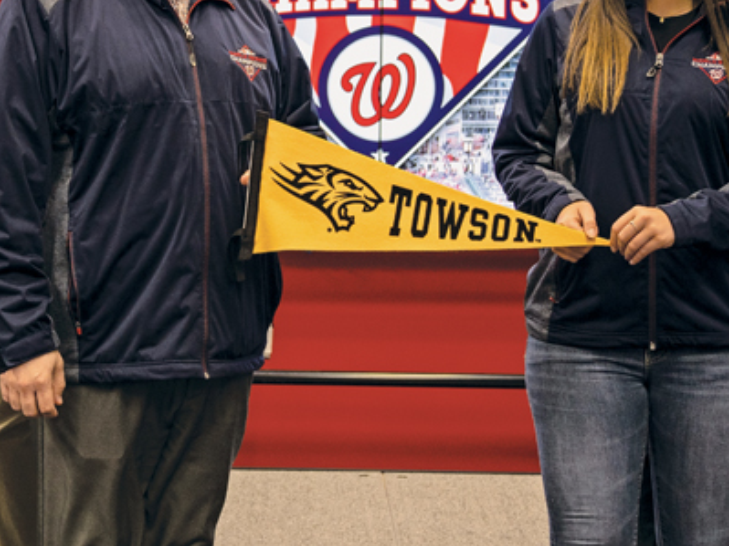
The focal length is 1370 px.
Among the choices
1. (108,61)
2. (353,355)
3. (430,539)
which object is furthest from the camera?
(353,355)

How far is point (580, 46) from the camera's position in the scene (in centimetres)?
237

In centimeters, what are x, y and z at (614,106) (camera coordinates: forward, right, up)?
(233, 42, 28)

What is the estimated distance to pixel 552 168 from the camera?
2476mm

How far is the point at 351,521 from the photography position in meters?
3.76

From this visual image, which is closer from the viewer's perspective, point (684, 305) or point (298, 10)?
point (684, 305)

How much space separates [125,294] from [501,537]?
5.65 ft

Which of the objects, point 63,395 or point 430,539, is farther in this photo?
point 430,539

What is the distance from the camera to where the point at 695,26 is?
235 centimetres

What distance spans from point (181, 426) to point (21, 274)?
391mm

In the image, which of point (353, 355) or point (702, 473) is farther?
point (353, 355)

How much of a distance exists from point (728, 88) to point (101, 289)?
1.10 meters

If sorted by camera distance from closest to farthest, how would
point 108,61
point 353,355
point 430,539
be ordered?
point 108,61, point 430,539, point 353,355

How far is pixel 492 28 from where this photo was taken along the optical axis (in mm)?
4135

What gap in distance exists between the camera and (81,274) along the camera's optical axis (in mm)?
2257

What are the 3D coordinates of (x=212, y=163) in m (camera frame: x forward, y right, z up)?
(2.29, -0.25, 0.18)

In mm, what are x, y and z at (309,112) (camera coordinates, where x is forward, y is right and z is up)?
(2516, -101, 296)

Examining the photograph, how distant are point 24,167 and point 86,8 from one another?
0.28 meters

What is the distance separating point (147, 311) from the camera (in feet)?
7.37

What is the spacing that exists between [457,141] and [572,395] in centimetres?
194

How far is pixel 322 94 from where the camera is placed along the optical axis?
4.12 metres

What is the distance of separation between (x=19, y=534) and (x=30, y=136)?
93 cm

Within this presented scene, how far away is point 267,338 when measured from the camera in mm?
2462
